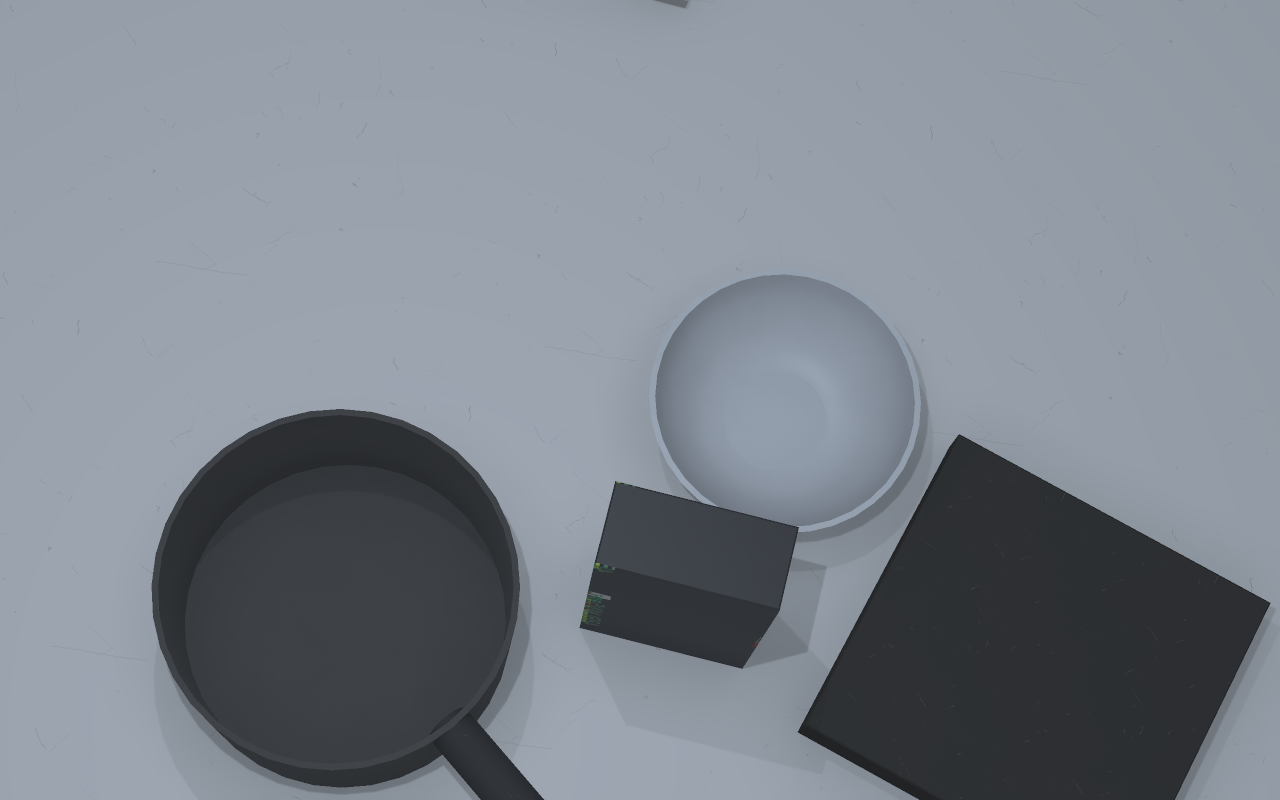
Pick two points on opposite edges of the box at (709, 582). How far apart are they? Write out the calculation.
True size ~ 8.3 cm
Edge pixels: (597, 554), (781, 600)
Size in pixels = sqrt((781 - 597)**2 + (600 - 554)**2) = 190 px
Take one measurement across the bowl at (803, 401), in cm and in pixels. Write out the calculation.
True size ~ 13.5 cm
Edge pixels: (656, 357), (916, 435)
Size in pixels = sqrt((916 - 656)**2 + (435 - 357)**2) = 271 px
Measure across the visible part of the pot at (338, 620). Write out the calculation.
True size ~ 17.9 cm
Edge pixels: (316, 411), (356, 786)
Size in pixels = sqrt((356 - 316)**2 + (786 - 411)**2) = 377 px
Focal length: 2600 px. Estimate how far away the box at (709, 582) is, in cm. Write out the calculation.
Depth = focal length * true size / size in pixels = 2600 * 8.3 / 190 = 113.6 cm
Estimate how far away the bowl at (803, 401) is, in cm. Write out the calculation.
Depth = focal length * true size / size in pixels = 2600 * 13.5 / 271 = 129.5 cm
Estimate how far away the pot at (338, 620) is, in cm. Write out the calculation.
Depth = focal length * true size / size in pixels = 2600 * 17.9 / 377 = 123.4 cm
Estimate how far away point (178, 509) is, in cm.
121.0
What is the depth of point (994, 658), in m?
1.28
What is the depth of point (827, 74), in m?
1.39
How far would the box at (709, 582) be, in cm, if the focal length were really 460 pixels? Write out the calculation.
Depth = focal length * true size / size in pixels = 460 * 8.3 / 190 = 20.1 cm
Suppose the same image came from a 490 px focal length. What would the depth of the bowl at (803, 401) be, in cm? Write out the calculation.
Depth = focal length * true size / size in pixels = 490 * 13.5 / 271 = 24.4 cm
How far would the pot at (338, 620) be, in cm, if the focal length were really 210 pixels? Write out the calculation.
Depth = focal length * true size / size in pixels = 210 * 17.9 / 377 = 10.0 cm
